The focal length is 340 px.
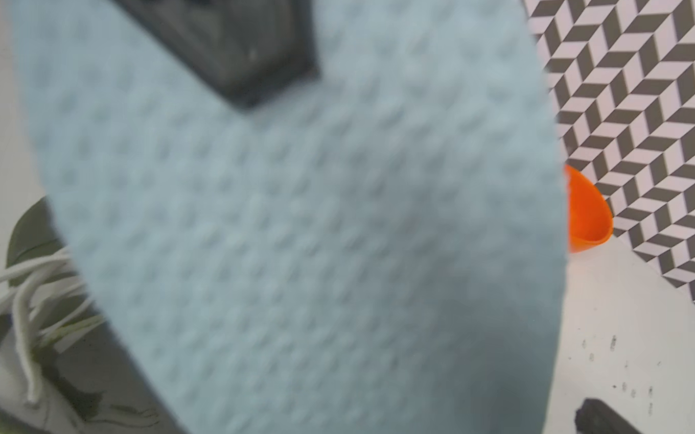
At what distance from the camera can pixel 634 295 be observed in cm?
41.6

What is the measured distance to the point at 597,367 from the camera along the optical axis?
0.349 meters

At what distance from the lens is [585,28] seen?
1.268ft

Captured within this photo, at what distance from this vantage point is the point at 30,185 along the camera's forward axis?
0.887 ft

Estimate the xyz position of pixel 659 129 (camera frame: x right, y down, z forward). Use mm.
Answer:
(363, -94, 380)

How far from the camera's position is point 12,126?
0.954ft

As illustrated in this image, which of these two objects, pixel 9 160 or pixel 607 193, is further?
pixel 607 193

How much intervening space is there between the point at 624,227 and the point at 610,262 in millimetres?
55

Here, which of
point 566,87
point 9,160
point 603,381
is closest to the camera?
point 9,160

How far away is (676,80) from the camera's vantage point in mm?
355

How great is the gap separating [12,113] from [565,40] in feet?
1.847

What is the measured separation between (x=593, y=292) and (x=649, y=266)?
13.0 centimetres

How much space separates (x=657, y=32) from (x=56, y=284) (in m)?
0.538

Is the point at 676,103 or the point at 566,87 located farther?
the point at 566,87

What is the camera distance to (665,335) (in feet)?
1.300

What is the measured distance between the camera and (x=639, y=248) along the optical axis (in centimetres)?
45.1

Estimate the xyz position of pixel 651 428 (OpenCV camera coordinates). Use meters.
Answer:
(0.308, 0.200, 0.328)

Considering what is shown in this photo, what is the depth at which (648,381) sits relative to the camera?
1.171ft

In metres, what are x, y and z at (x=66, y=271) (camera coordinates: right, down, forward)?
(-0.122, 0.022, 0.156)

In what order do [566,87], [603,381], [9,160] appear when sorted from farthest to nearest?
[566,87]
[603,381]
[9,160]

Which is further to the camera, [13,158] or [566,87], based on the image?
[566,87]

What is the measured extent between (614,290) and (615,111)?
20.6 centimetres

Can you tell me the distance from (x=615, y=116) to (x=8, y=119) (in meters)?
0.613
